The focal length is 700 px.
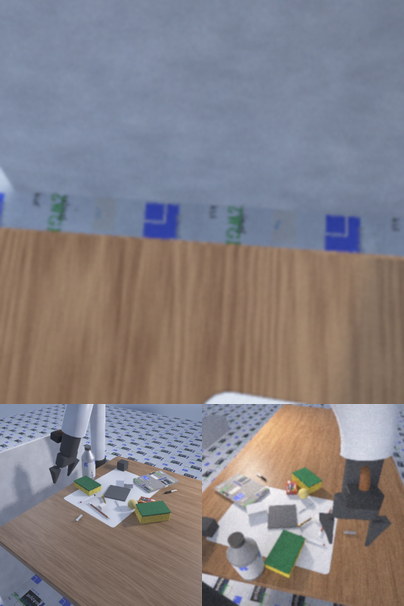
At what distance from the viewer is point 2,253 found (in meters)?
0.264

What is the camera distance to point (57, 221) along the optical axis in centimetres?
109.3

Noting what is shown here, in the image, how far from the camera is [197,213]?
1101mm

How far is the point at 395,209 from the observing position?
1074mm

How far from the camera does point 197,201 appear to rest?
3.591ft

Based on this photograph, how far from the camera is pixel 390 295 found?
0.262 m

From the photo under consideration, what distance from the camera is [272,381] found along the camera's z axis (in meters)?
0.250

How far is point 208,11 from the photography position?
2.059 feet

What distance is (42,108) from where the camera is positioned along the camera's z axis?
2.706 ft
